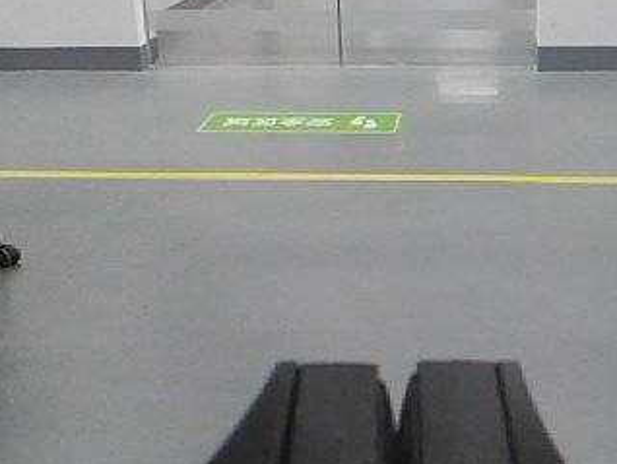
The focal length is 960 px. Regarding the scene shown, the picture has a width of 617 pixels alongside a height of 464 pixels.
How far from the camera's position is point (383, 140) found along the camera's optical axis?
3258 millimetres

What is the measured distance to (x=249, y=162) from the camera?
311.8 cm

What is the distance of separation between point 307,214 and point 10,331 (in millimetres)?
870

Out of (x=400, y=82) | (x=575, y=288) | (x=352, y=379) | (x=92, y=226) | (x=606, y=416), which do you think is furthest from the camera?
(x=400, y=82)

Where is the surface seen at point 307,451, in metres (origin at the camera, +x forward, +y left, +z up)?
(0.103, 0.000, -0.023)

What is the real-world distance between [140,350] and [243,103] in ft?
6.281

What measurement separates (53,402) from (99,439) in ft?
0.551

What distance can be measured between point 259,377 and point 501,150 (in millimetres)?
1493

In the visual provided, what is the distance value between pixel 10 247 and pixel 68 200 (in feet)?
1.484

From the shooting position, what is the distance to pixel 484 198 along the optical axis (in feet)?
8.869

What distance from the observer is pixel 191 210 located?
2726 millimetres

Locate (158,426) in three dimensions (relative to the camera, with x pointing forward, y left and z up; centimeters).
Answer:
(174.8, 26.1, -33.7)

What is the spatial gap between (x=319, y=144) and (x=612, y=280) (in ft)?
4.274

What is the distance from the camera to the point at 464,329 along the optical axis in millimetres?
2017

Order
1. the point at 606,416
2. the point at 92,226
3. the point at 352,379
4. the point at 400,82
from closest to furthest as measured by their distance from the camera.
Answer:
the point at 352,379, the point at 606,416, the point at 92,226, the point at 400,82

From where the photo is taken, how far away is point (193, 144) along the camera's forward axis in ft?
10.836

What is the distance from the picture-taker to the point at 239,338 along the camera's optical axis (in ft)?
6.650

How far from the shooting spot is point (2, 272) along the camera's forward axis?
2407 mm

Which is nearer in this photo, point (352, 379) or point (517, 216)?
point (352, 379)

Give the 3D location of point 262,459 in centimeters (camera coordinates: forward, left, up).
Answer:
(10.1, 0.5, -2.3)

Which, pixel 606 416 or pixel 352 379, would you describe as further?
pixel 606 416

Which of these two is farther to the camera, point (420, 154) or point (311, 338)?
point (420, 154)

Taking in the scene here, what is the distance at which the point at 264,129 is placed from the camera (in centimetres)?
344.1
